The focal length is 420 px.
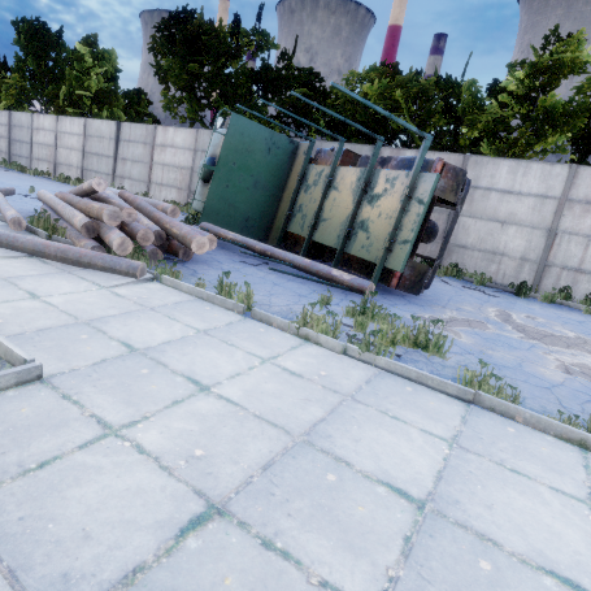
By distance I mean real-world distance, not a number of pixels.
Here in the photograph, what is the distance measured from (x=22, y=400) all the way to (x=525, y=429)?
459cm

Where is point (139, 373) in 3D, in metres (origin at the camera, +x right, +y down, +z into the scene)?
(-1.49, 0.73, 3.86)

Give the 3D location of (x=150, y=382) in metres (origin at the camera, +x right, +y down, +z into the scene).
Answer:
(-1.34, 0.79, 3.75)

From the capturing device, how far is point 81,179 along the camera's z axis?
74.0 ft

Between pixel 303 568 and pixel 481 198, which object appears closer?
pixel 303 568

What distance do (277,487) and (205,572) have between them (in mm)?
776

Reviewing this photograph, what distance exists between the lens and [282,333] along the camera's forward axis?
18.6 feet

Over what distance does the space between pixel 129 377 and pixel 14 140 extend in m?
30.8

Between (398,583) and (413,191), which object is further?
(413,191)

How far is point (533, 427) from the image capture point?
174 inches

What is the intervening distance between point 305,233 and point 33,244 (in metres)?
6.70

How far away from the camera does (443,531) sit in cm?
277

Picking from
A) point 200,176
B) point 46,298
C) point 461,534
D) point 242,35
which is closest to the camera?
point 461,534

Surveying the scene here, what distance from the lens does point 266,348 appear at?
505 cm

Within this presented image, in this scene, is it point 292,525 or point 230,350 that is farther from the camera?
point 230,350

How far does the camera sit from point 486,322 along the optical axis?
27.6ft

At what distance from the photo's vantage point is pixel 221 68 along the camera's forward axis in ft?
65.6

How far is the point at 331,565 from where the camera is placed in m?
2.34

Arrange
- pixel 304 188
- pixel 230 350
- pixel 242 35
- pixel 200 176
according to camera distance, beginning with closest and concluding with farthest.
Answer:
pixel 230 350
pixel 304 188
pixel 200 176
pixel 242 35

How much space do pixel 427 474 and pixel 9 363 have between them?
3.64 metres

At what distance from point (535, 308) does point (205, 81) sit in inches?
679

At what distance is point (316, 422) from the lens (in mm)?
3684

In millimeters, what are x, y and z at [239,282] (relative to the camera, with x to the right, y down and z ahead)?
(-1094, -266, 7900)
